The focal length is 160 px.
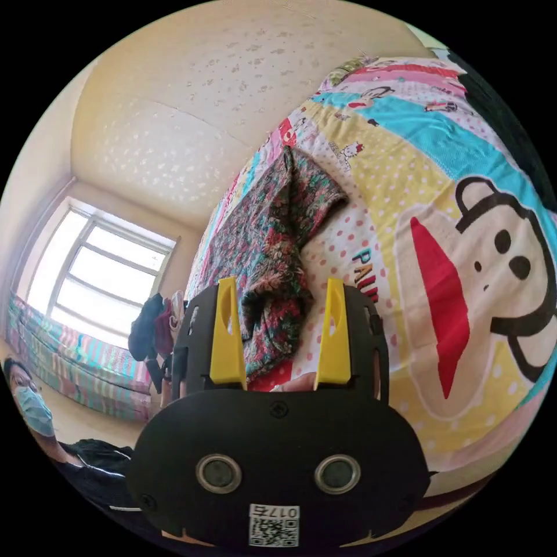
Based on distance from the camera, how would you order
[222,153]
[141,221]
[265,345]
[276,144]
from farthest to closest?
[141,221] → [222,153] → [276,144] → [265,345]

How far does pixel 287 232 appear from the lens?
0.256 meters

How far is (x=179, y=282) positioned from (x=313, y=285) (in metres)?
1.961

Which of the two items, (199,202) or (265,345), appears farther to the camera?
(199,202)

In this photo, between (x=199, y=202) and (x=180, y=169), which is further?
(x=199, y=202)

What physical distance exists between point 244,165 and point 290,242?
1587 mm

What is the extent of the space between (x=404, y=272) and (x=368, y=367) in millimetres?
108

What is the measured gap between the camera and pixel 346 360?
6.4 cm

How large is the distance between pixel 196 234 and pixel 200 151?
3.781 ft

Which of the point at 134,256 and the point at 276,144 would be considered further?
the point at 134,256

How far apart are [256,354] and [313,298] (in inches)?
3.97

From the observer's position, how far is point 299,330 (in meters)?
0.192

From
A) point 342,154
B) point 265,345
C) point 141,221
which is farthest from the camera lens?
point 141,221

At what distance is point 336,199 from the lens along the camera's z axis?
210 mm

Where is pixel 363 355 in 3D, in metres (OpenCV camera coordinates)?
(0.040, 0.033, 0.065)

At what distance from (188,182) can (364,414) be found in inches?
82.34

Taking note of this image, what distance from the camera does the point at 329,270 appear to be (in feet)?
0.643

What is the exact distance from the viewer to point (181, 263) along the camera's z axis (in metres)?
1.831

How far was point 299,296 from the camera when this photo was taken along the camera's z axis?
0.619ft

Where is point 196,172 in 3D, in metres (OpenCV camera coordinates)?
(-0.849, -1.176, 1.347)

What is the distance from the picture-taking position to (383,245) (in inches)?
5.88

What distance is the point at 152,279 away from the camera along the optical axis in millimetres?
1730

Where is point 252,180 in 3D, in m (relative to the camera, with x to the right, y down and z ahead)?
(-0.145, -0.602, 0.820)
